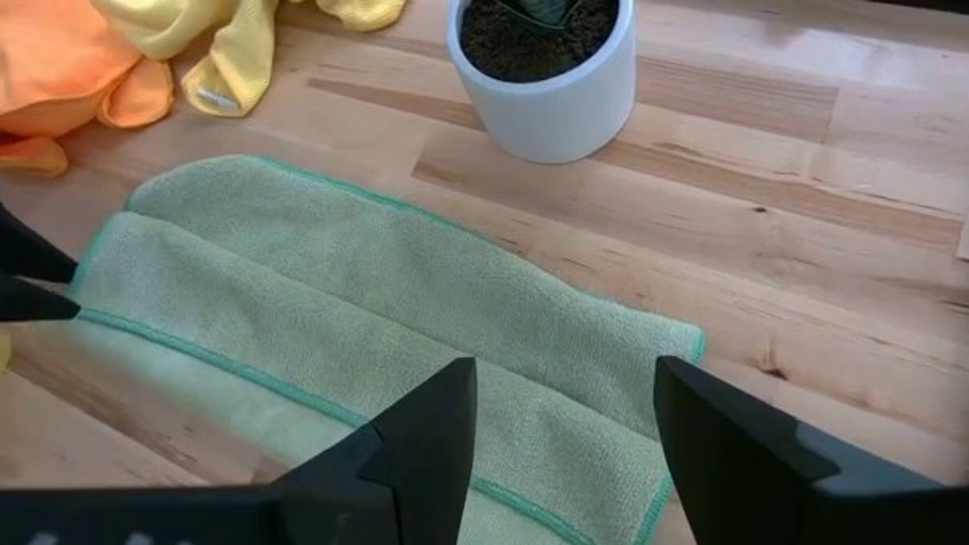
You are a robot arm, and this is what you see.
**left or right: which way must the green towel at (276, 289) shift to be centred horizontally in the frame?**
Right.

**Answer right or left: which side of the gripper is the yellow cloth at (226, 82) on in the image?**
Left.

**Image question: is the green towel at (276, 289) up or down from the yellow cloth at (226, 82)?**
Down.

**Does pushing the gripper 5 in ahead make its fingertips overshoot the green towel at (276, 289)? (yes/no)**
No.

